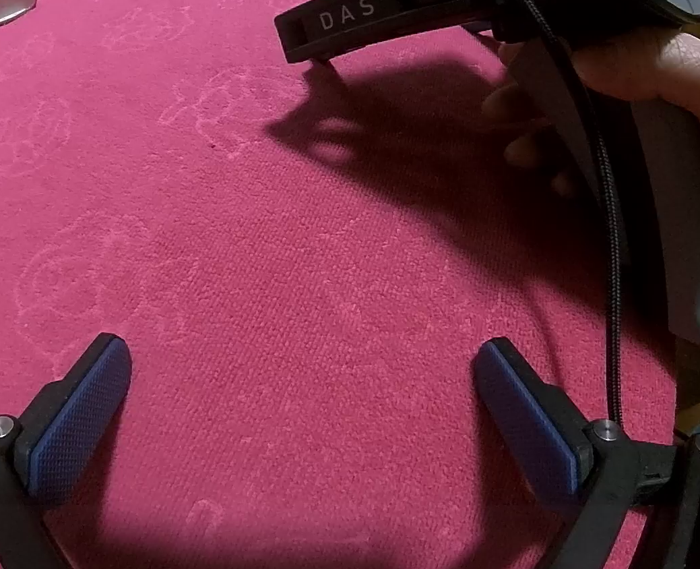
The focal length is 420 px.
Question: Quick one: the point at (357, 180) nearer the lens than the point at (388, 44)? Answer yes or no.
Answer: Yes.

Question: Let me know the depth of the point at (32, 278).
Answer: About 11.5 cm.

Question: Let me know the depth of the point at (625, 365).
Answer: About 12.2 cm.

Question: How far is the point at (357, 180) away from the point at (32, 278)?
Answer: About 12.5 cm.

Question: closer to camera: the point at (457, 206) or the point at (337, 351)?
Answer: The point at (337, 351).

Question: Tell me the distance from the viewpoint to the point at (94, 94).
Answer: About 16.1 cm.

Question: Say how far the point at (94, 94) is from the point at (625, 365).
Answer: About 25.8 cm.

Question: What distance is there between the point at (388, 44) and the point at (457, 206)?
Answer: About 11.1 cm.

